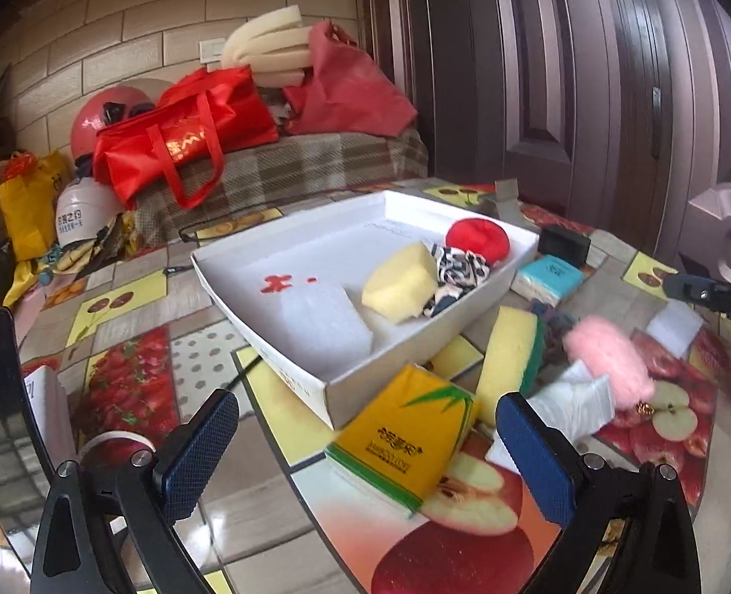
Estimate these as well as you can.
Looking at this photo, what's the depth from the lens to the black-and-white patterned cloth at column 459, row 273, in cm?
22.5 centimeters from the camera.

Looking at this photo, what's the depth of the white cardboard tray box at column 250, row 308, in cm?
26.6 centimeters from the camera.

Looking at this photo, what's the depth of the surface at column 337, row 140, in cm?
63.7 centimeters from the camera.

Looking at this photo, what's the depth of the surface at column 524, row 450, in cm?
8.0 centimeters from the camera.

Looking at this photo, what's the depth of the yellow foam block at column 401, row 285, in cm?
22.1 centimeters from the camera.

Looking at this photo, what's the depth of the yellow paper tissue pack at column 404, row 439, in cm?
13.1 centimeters from the camera.

